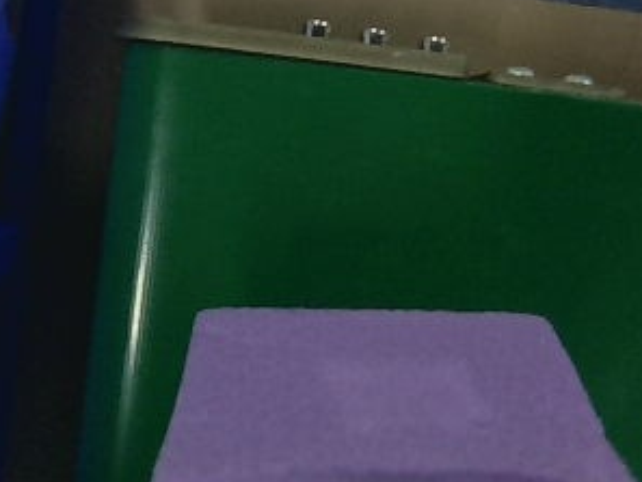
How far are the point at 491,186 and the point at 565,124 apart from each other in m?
0.023

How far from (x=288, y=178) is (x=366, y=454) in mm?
106

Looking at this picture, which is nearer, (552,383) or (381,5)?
(552,383)

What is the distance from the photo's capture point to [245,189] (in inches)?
8.95

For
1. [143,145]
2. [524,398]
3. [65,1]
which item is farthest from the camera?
[65,1]

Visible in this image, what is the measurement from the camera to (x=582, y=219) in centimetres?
23.5

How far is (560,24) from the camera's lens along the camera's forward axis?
0.300 meters

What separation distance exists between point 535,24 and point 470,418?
0.188 metres

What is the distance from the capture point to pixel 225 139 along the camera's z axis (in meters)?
0.226

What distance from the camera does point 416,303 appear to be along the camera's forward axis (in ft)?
0.765

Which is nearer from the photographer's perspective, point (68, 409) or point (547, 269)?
point (547, 269)

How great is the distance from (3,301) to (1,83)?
0.065m

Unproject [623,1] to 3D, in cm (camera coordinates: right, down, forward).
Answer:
(9.2, -7.3, 30.1)

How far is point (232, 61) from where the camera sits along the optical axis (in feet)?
0.734

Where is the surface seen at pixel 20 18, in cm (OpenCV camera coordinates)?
(-8.7, -6.4, 28.4)

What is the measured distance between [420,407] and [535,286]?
4.00 inches

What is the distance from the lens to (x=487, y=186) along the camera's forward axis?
232mm

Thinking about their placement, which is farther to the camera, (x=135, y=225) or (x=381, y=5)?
(x=381, y=5)

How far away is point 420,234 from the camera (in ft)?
0.761

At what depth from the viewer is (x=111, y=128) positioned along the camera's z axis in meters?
0.290

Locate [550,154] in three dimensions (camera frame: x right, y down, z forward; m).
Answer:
(0.053, -0.020, 0.233)

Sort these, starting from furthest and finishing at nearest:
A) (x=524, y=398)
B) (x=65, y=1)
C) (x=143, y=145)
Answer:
(x=65, y=1), (x=143, y=145), (x=524, y=398)

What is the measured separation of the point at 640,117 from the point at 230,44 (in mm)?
97
